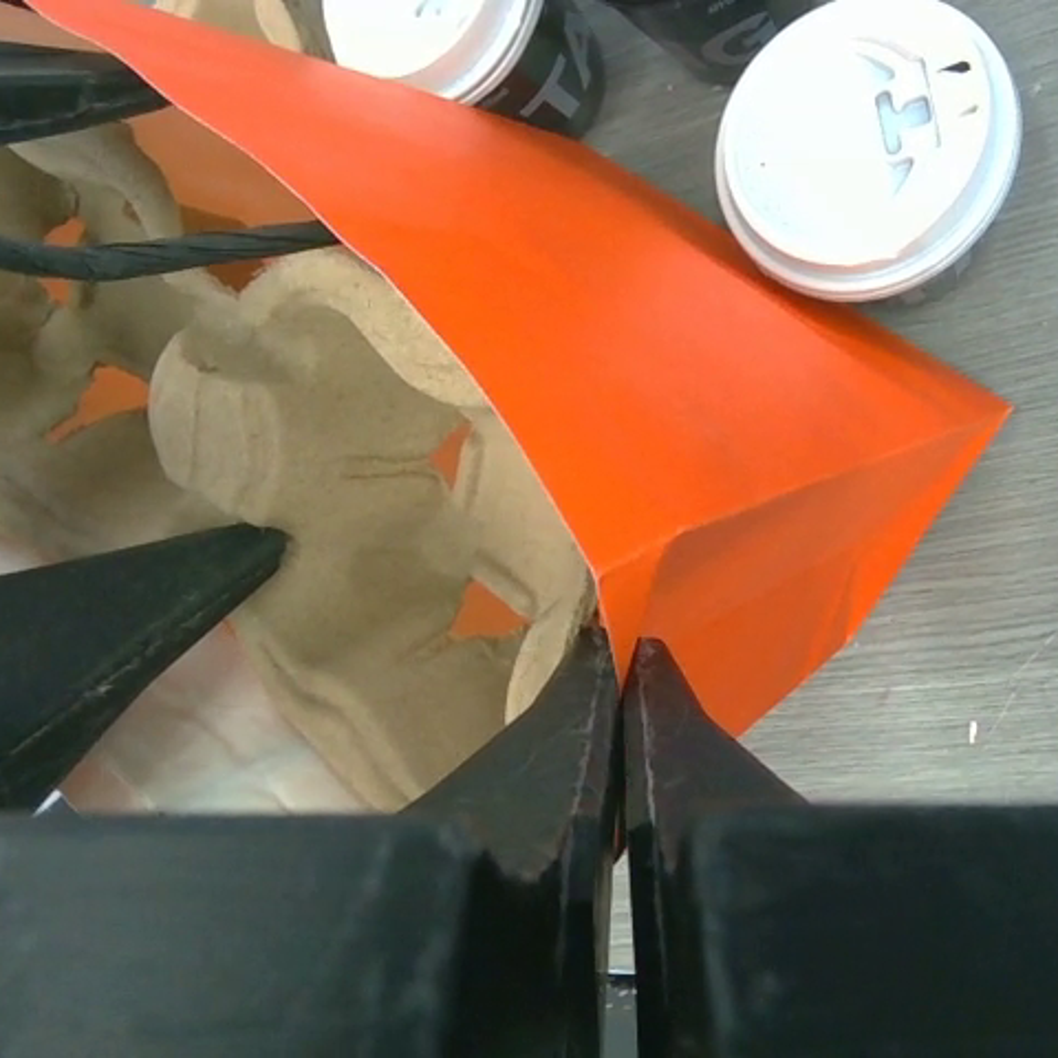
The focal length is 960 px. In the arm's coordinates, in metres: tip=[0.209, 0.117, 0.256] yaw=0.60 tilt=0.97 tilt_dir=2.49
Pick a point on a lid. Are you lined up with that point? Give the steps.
Lid: pixel (439, 45)
Where the gripper would land, going straight down: (890, 603)
Offset right in the picture ≈ -0.131 m
Offset up in the picture ≈ 0.196 m
Picture right, in the arm's axes = (cos(yaw), sin(yaw)) = (cos(0.60), sin(0.60)) = (0.825, 0.565)
Picture up, in the arm's axes = (-sin(yaw), cos(yaw)) = (-0.565, 0.825)
Move = offset right × picture right + offset up × picture up = -0.131 × (0.825, 0.565) + 0.196 × (-0.565, 0.825) = (-0.219, 0.088) m
Goal = tip + move = (0.209, 0.117) + (-0.219, 0.088) = (-0.010, 0.205) m
Length of the move = √((-0.219)² + 0.088²) = 0.236 m
Lined up (within 0.02 m)? 0.236 ≥ 0.02, so no
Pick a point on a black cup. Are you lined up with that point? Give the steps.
Black cup: pixel (549, 93)
Where the gripper would land, going straight down: (890, 603)
Offset right in the picture ≈ -0.119 m
Offset up in the picture ≈ 0.202 m
Picture right, in the arm's axes = (cos(yaw), sin(yaw)) = (cos(0.60), sin(0.60)) = (0.825, 0.565)
Picture up, in the arm's axes = (-sin(yaw), cos(yaw)) = (-0.565, 0.825)
Move = offset right × picture right + offset up × picture up = -0.119 × (0.825, 0.565) + 0.202 × (-0.565, 0.825) = (-0.212, 0.099) m
Goal = tip + move = (0.209, 0.117) + (-0.212, 0.099) = (-0.003, 0.216) m
Length of the move = √((-0.212)² + 0.099²) = 0.234 m
Lined up (within 0.02 m)? 0.234 ≥ 0.02, so no
